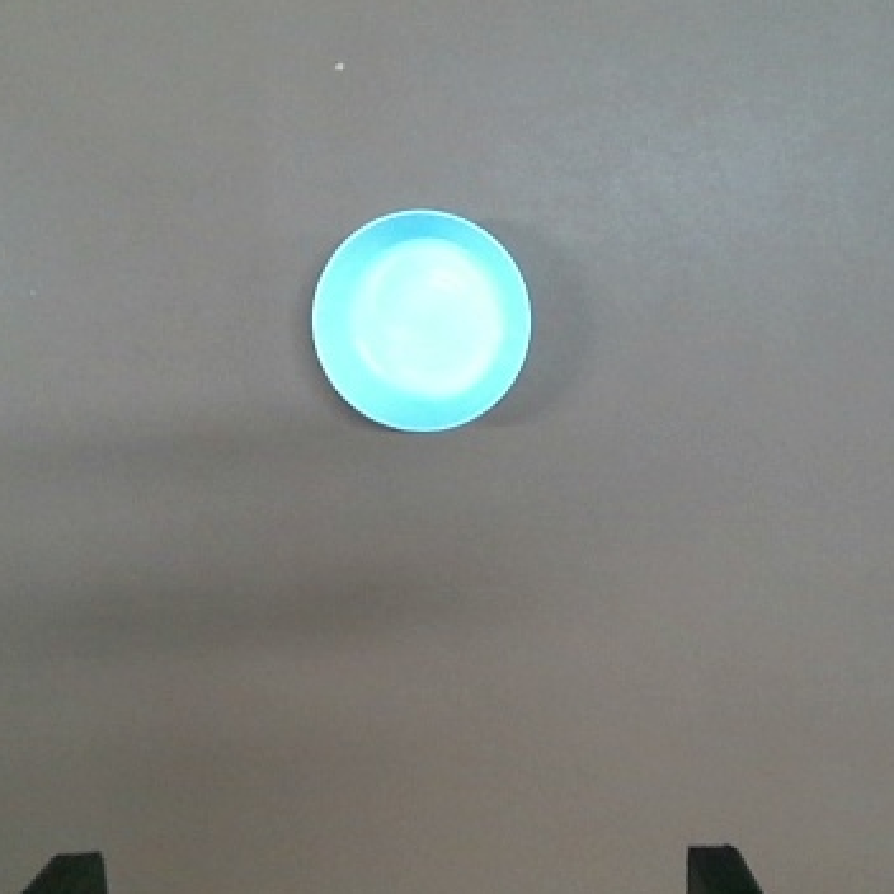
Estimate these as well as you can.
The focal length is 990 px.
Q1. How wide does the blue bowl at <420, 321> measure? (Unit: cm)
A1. 12.5

